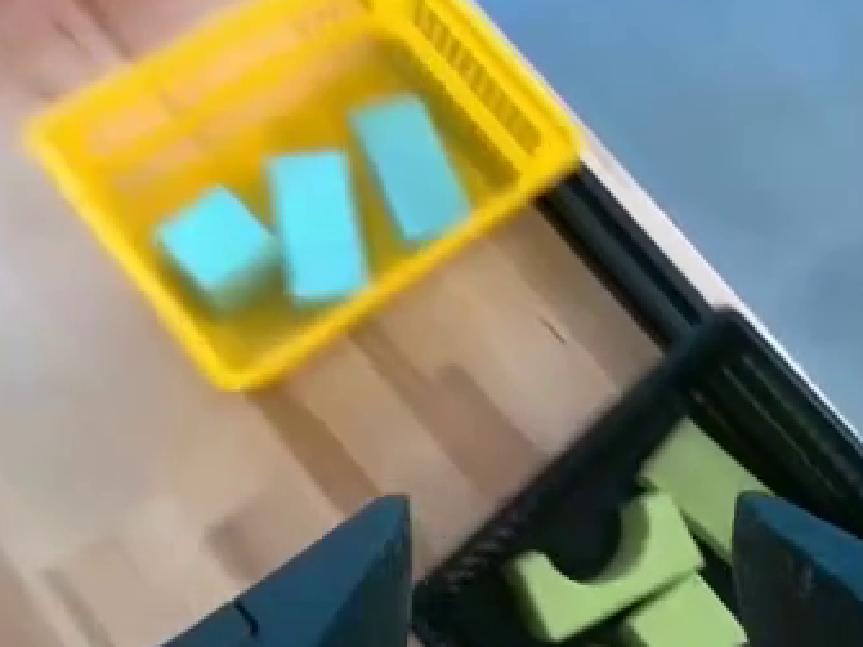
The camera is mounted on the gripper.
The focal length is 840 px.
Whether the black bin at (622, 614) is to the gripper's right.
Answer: Yes
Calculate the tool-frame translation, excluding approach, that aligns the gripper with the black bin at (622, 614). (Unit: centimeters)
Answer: right 3.1, down 12.2
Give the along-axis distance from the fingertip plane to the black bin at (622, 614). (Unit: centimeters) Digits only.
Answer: 15.2
